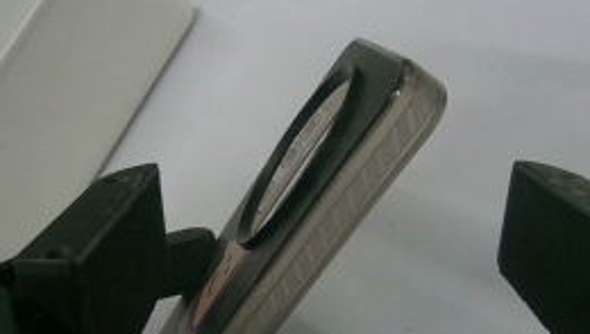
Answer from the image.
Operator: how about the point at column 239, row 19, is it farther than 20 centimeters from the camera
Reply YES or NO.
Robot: YES
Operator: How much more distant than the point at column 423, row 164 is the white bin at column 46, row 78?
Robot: 8.2 centimeters
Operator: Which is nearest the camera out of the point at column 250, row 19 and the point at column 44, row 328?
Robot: The point at column 44, row 328
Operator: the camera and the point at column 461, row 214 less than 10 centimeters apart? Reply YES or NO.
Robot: NO
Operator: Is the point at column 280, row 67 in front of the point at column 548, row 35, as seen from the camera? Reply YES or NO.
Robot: NO
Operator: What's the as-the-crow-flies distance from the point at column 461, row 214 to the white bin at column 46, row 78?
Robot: 25.6 centimeters
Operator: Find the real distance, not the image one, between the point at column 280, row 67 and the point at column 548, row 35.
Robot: 14.9 centimeters
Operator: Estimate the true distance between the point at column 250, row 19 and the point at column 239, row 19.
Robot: 1.1 centimeters
